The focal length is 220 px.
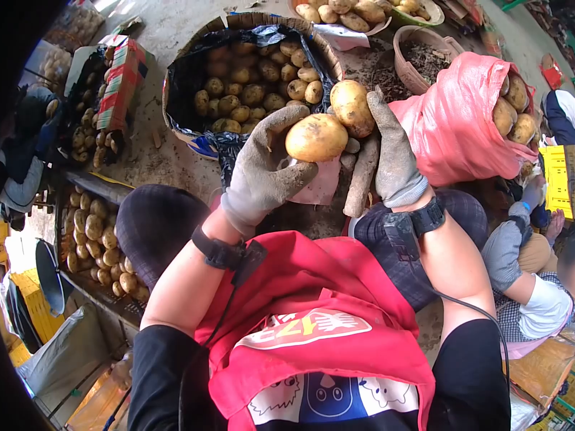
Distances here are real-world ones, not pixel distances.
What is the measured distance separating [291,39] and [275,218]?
1.917 feet

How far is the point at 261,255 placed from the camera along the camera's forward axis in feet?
1.008

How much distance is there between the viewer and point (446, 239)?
23.5 cm

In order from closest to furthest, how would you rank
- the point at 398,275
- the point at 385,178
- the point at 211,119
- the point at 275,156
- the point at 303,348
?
the point at 303,348 < the point at 385,178 < the point at 275,156 < the point at 398,275 < the point at 211,119

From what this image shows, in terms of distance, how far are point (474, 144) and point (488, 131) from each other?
7.5cm

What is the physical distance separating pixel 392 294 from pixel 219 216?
1.065 feet

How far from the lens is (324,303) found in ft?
1.084

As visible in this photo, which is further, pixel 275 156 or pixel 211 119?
pixel 211 119

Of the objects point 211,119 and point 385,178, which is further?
point 211,119

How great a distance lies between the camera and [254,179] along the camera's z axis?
25.3cm

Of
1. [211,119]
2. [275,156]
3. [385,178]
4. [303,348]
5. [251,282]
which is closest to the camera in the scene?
[303,348]

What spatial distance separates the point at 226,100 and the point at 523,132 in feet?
2.558

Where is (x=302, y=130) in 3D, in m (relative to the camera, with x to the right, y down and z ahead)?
(0.014, -0.096, 0.237)

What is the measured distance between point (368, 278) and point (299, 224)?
0.384m

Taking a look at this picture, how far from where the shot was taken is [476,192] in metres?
0.698

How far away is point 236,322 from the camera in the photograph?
36.0 centimetres

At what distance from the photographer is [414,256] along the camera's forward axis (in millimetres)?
248

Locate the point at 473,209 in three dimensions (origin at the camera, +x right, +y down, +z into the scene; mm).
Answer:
(302, -15, 269)

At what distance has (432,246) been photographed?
0.827 ft

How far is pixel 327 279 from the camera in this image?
401 mm

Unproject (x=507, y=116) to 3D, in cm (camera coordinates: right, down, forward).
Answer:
(35.7, -18.2, 20.1)

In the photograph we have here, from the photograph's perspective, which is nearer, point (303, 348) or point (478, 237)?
point (303, 348)

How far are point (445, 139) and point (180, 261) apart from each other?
1.928ft
